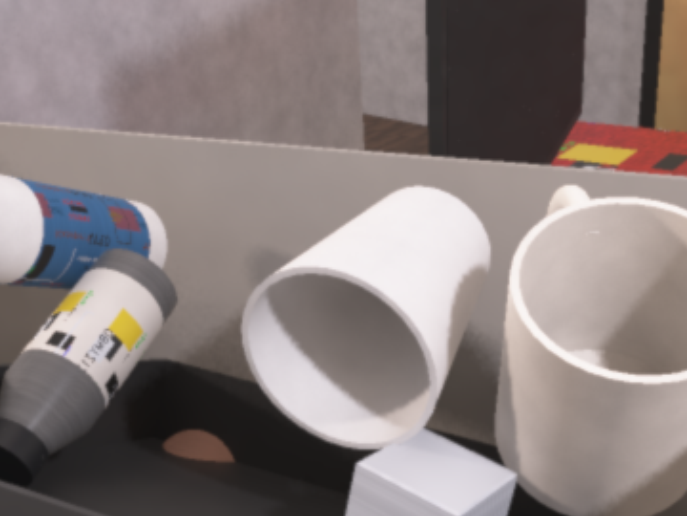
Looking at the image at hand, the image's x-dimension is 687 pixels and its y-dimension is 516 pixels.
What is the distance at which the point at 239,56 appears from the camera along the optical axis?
4.613ft

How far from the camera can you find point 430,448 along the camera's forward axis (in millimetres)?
424

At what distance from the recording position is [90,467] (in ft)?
1.699

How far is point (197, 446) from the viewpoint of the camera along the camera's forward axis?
59.3cm

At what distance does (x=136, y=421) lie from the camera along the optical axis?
59.8 centimetres

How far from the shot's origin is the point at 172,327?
654 mm

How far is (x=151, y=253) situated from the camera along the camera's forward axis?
0.567 m

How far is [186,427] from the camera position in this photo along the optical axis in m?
0.611
